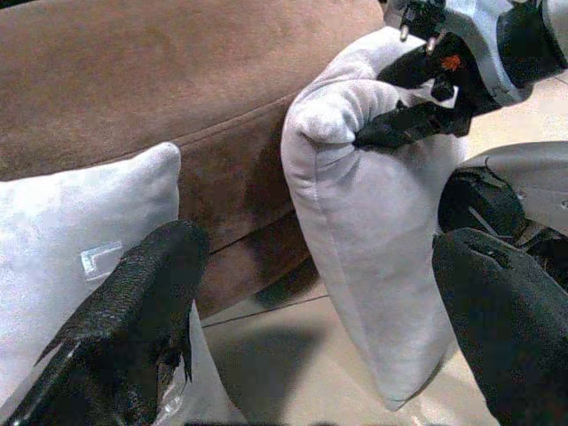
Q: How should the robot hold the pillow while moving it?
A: Grip a corner firmly and lift gently.
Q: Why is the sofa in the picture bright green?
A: The sofa isn't green; it is brown.
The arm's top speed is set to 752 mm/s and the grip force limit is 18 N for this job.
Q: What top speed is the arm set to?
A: The arm's top speed is set to 752 mm/s.
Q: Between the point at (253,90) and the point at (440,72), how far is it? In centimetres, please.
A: around 14.2 cm
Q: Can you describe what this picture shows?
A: A robot hand grips the corner of a light grey pillow in front of a brown sofa, with another light pillow at the left and dark gripper fingers in the foreground.
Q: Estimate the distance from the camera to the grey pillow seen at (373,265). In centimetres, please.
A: around 32.5 cm
